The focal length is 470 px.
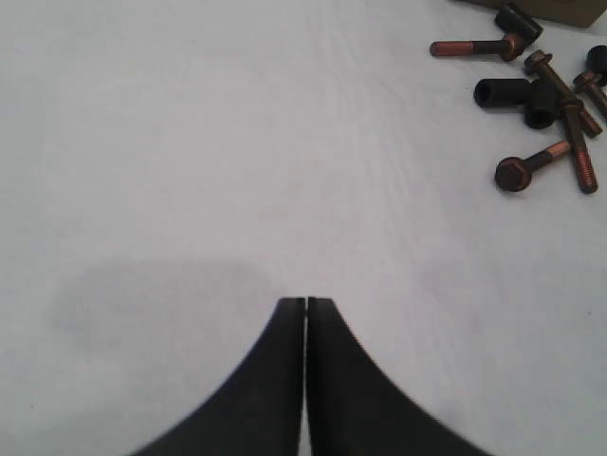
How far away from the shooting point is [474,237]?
250mm

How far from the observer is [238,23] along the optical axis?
29.2 centimetres

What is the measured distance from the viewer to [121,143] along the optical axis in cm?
22.1

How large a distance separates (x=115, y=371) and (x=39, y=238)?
62 millimetres

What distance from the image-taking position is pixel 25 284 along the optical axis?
177 millimetres

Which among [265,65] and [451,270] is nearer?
[451,270]

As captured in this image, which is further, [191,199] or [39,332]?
[191,199]

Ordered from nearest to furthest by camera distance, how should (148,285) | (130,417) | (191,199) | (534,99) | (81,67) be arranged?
1. (130,417)
2. (148,285)
3. (191,199)
4. (81,67)
5. (534,99)

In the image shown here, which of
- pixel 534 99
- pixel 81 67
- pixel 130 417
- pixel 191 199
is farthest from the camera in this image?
pixel 534 99

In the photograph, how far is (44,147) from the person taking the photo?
0.210 m

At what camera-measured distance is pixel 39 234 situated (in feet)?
0.618

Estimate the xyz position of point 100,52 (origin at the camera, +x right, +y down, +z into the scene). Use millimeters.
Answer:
(-108, -82, 249)

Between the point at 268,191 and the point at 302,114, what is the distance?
59 millimetres

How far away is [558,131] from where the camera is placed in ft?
1.062

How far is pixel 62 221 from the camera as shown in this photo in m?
0.194

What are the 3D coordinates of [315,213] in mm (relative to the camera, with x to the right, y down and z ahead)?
(5, 3, 230)

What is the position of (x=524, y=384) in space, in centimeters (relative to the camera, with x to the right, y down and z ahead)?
(9.9, 7.9, 21.2)

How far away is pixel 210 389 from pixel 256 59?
187mm

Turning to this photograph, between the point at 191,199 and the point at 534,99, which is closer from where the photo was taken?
the point at 191,199

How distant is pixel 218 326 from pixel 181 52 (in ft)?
0.522

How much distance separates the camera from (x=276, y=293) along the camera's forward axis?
0.202 metres

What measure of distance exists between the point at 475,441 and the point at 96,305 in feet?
0.524

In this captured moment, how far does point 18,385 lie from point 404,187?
0.193m
